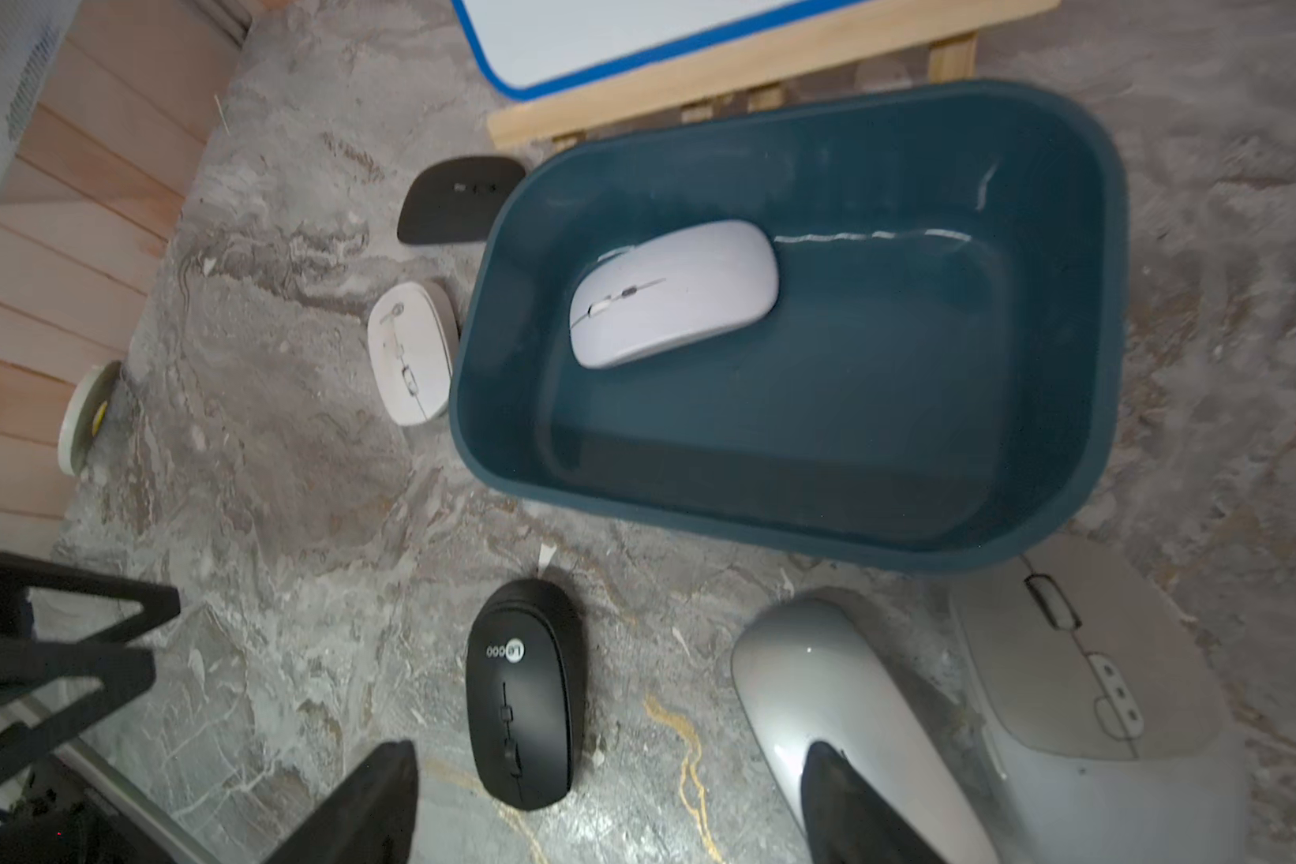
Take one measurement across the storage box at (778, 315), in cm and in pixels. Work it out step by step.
Real size ≈ 25.1 cm
Edge pixels: (472, 297), (1123, 336)
Apparent size = sqrt((1123 - 472)^2 + (336 - 297)^2) = 652 px
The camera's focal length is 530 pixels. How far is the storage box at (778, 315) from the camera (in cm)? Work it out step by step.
Distance from the camera = focal length * real size / apparent size = 530 * 25.1 / 652 = 20.4 cm
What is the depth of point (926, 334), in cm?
23.1
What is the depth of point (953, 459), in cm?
21.6
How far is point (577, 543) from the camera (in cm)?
28.5
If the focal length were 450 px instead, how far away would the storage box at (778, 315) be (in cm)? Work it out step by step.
Distance from the camera = focal length * real size / apparent size = 450 * 25.1 / 652 = 17.3 cm
